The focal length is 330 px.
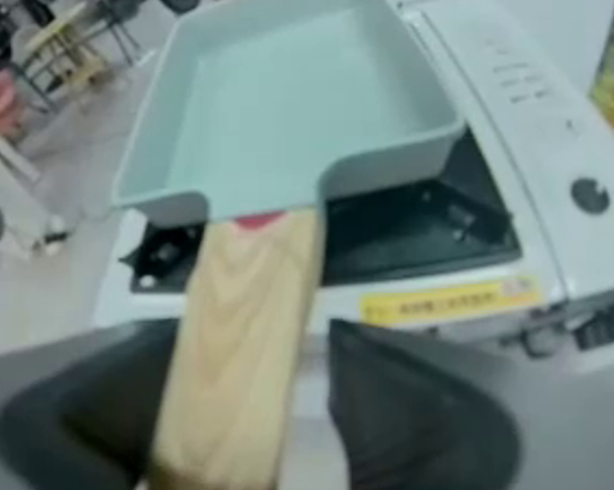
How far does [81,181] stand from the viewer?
1768 mm

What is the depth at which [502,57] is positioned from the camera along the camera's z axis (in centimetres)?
19.8

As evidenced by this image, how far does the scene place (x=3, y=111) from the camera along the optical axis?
2062mm

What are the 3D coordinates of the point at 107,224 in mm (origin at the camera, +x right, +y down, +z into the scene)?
(-1039, -70, 1529)

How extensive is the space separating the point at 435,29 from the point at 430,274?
209 mm

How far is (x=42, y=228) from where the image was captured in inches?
57.85

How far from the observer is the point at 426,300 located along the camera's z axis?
15.3cm

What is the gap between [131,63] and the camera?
2.410m

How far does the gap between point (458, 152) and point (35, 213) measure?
197.6cm

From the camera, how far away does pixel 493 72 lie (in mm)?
195

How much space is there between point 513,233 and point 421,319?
5.9 cm

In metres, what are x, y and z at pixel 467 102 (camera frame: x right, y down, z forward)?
(0.105, -0.084, 0.189)

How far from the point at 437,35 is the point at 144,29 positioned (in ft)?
12.641

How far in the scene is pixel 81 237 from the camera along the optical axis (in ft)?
5.028

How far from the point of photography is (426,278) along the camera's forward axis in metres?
0.156

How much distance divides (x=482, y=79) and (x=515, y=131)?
5.0 centimetres

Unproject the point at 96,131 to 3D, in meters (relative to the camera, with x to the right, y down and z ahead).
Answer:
(-1.557, -0.794, 2.002)
